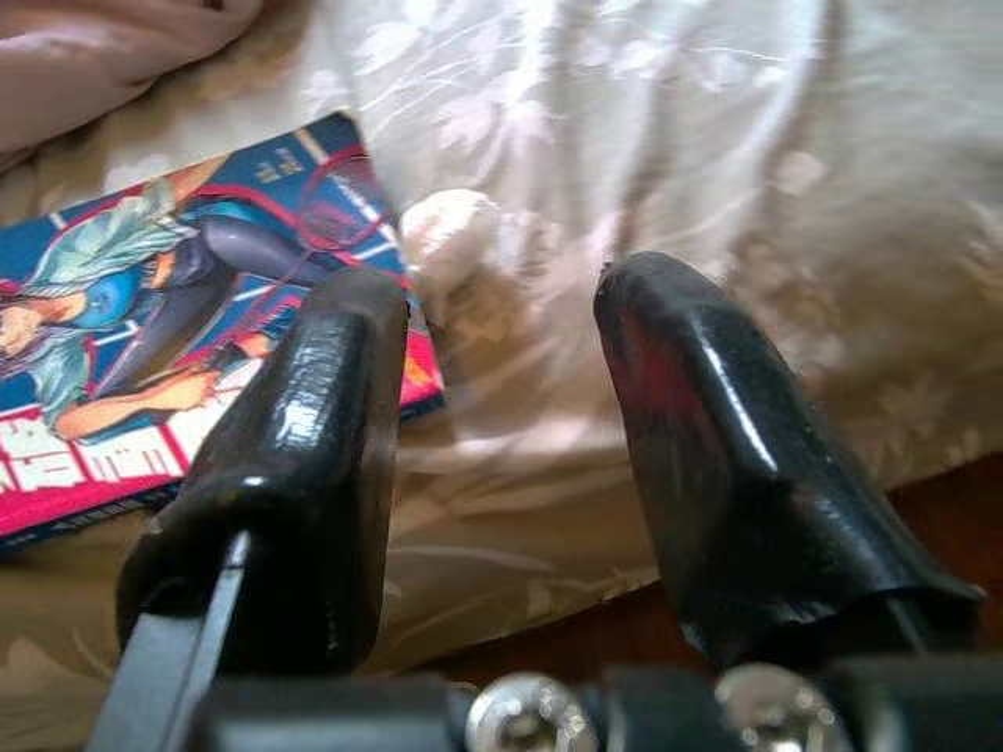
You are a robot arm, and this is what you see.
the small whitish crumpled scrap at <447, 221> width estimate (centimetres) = 3.6
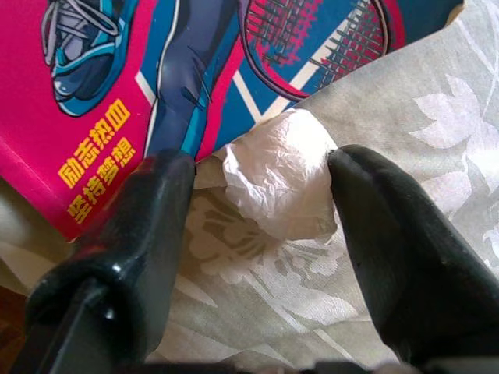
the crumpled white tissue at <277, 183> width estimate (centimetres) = 3.3
